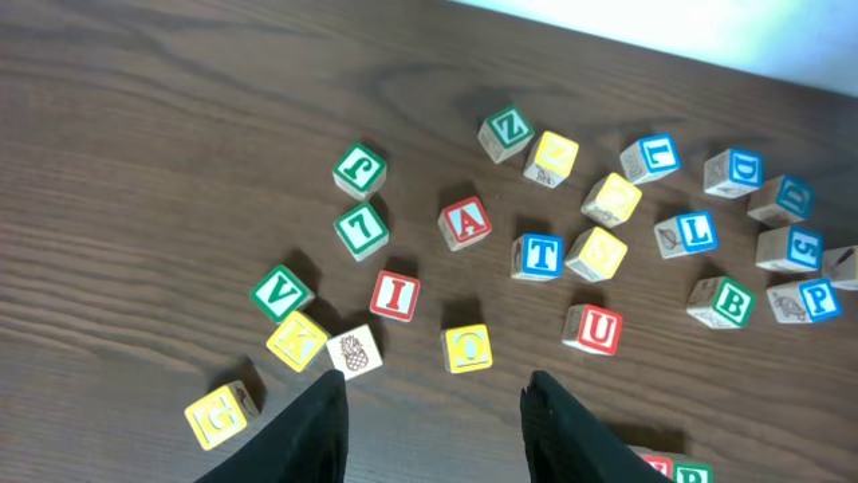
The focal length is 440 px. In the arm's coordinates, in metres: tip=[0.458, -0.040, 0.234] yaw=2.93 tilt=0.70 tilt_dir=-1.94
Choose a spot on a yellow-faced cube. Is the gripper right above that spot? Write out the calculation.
Yellow-faced cube: at (299, 337)
Where the gripper would land: (387, 360)
Error right in the image: about -0.061 m
Error up in the image: about 0.016 m
Image right, in the arm's axes = (cos(yaw), sin(yaw)) = (cos(2.93), sin(2.93)) = (-0.978, 0.210)
Image up, in the arm's axes = (-sin(yaw), cos(yaw)) = (-0.210, -0.978)
Move = error right * image right + error up * image up = -0.061 * (-0.978, 0.210) + 0.016 * (-0.210, -0.978) = (0.056, -0.028) m
Goal = tip + move = (0.458, -0.040) + (0.056, -0.028) = (0.514, -0.068) m
Length of the move = sqrt(0.056^2 + (-0.028)^2) = 0.063 m
Lined up (within 0.02 m)? 0.063 >= 0.02, so no
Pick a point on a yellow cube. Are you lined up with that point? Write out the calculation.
Yellow cube: at (465, 344)
Where the gripper would land: (387, 360)
Error right in the image: about 0.054 m
Error up in the image: about 0.013 m
Image right, in the arm's axes = (cos(yaw), sin(yaw)) = (cos(2.93), sin(2.93)) = (-0.978, 0.210)
Image up, in the arm's axes = (-sin(yaw), cos(yaw)) = (-0.210, -0.978)
Move = error right * image right + error up * image up = 0.054 * (-0.978, 0.210) + 0.013 * (-0.210, -0.978) = (-0.056, -0.001) m
Goal = tip + move = (0.458, -0.040) + (-0.056, -0.001) = (0.402, -0.041) m
Length of the move = sqrt((-0.056)^2 + (-0.001)^2) = 0.056 m
Lined up (within 0.02 m)? 0.056 >= 0.02, so no
